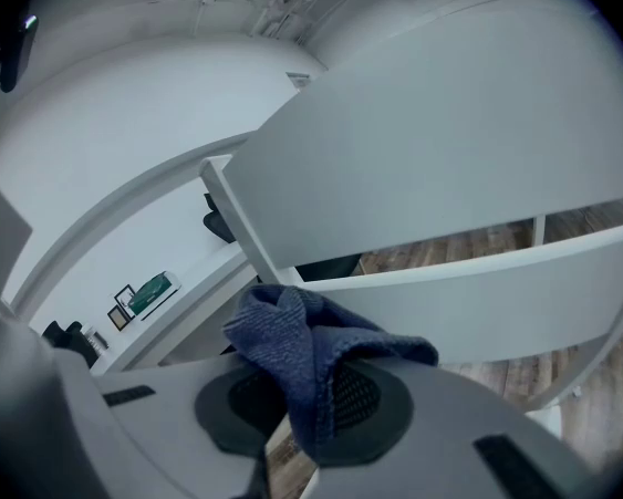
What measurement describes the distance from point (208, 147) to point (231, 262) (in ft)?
4.165

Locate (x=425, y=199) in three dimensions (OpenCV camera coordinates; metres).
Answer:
(0.050, -0.022, 0.065)

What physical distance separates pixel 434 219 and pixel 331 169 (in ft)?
0.177

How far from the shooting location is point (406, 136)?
5.8 centimetres

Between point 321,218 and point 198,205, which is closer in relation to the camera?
point 321,218

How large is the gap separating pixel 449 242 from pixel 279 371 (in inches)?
58.03

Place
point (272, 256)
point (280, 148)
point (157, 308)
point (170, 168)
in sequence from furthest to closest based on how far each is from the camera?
point (170, 168)
point (157, 308)
point (272, 256)
point (280, 148)

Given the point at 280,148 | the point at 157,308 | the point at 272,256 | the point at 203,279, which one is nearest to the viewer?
the point at 280,148

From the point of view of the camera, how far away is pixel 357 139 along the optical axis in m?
0.068

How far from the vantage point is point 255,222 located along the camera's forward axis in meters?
0.124

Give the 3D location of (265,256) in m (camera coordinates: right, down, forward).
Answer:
(-0.038, 0.005, 0.134)

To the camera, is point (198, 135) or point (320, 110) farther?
point (198, 135)

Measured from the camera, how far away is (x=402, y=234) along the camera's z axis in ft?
0.248

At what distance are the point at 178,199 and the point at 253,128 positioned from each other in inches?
33.64

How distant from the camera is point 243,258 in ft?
1.170

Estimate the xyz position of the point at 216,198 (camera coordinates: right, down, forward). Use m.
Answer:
(-0.081, -0.045, 0.132)

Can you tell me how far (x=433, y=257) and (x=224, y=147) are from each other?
73.57 inches

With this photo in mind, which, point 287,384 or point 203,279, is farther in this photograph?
point 203,279

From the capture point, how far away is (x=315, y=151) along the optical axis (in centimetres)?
7.9

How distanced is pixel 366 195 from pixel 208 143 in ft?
4.805

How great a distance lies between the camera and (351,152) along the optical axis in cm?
7.2

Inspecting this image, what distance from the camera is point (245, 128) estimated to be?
47.94 inches

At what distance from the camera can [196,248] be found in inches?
43.83
